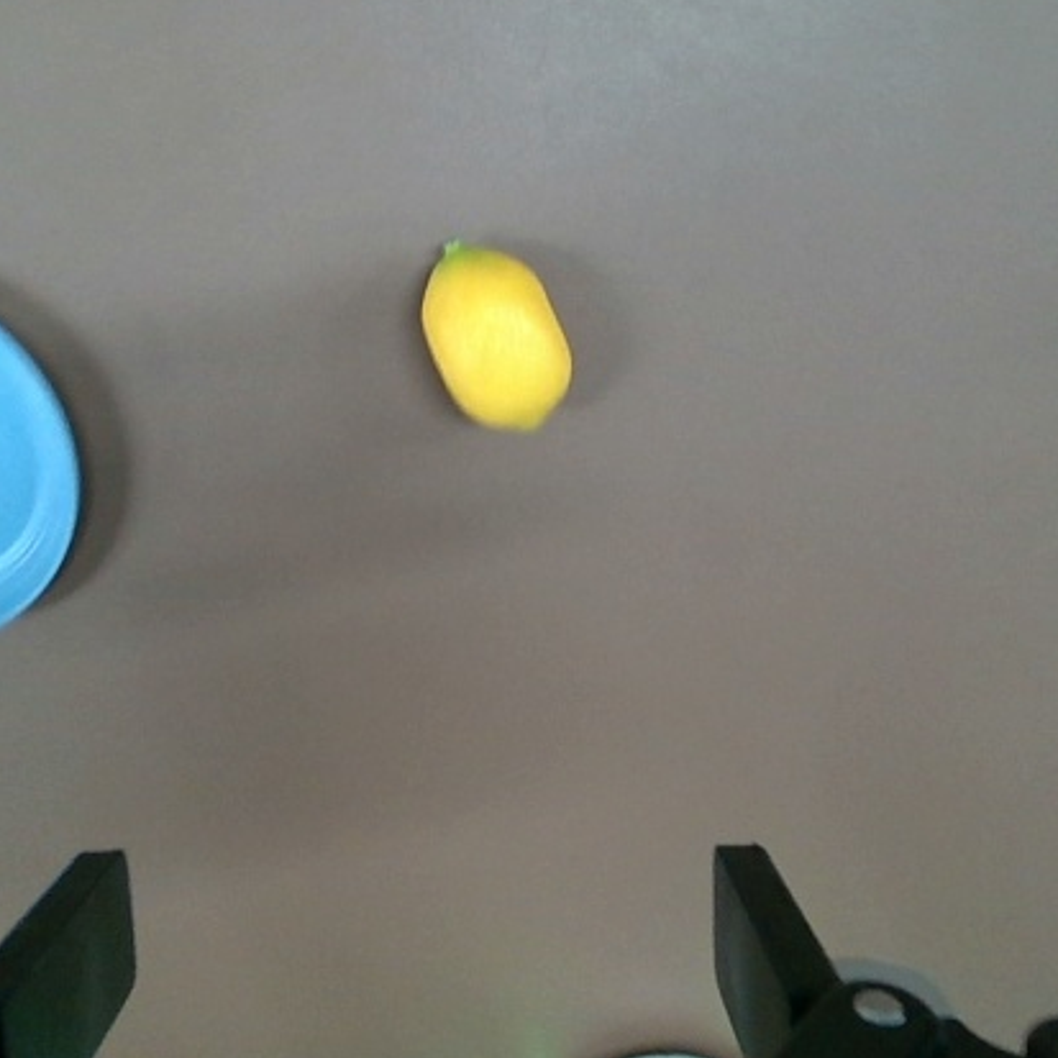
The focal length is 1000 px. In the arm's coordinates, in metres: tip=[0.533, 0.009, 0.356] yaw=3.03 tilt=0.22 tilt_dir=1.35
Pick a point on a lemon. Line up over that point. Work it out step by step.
Lemon: at (498, 344)
Going straight down, the gripper lands at: (475, 404)
Gap right in the image ≈ 0.011 m
Gap up in the image ≈ 0.030 m
Image right, in the arm's axes = (cos(yaw), sin(yaw)) = (cos(3.03), sin(3.03)) = (-0.994, 0.111)
Image up, in the arm's axes = (-sin(yaw), cos(yaw)) = (-0.111, -0.994)
Move = gap right * image right + gap up * image up = 0.011 * (-0.994, 0.111) + 0.030 * (-0.111, -0.994) = (-0.014, -0.029) m
New position = tip + move = (0.533, 0.009) + (-0.014, -0.029) = (0.519, -0.020) m
Length of the move = sqrt((-0.014)^2 + (-0.029)^2) = 0.032 m
Lined up already (within 0.02 m)? 0.032 >= 0.02, so no
